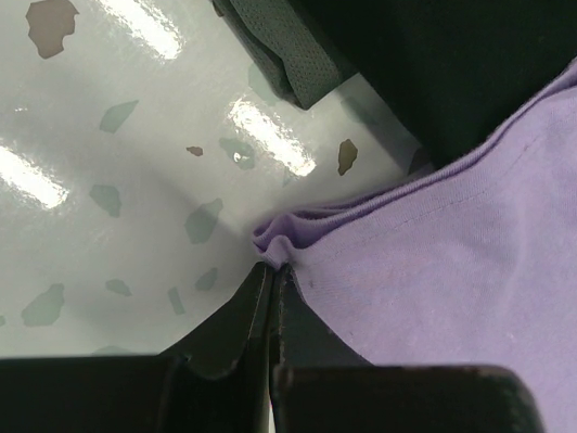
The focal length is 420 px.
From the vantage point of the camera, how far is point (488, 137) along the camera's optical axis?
12.4cm

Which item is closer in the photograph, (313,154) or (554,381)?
(313,154)

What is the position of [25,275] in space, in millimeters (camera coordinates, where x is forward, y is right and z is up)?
(133, -82, -18)

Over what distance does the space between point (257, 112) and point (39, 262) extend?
3.28 inches

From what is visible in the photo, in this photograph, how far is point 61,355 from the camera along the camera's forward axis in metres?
0.14

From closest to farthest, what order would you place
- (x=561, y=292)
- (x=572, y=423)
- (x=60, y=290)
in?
(x=60, y=290) → (x=561, y=292) → (x=572, y=423)

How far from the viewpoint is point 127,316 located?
0.475 feet

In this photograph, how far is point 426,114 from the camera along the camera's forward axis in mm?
115

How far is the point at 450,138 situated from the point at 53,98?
0.378 ft

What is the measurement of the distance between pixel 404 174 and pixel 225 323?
9.5 cm

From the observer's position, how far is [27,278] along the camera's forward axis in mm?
133

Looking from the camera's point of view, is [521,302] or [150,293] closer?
[150,293]

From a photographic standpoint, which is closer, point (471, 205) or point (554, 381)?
point (471, 205)

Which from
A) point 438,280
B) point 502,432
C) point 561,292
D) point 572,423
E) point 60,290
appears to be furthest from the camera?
point 572,423

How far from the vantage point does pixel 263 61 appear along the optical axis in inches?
5.19

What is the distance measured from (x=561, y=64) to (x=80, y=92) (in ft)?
0.48

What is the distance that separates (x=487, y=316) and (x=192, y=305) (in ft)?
0.40

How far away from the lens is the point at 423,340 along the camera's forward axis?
17.1 cm

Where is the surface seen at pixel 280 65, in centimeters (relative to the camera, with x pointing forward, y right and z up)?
(12.8, -0.2, 4.6)

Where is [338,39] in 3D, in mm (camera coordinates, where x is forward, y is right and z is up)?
(116, 14, 49)

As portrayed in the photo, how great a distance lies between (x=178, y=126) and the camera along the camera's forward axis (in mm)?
133

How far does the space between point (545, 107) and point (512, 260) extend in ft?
0.21

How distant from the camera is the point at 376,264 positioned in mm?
153
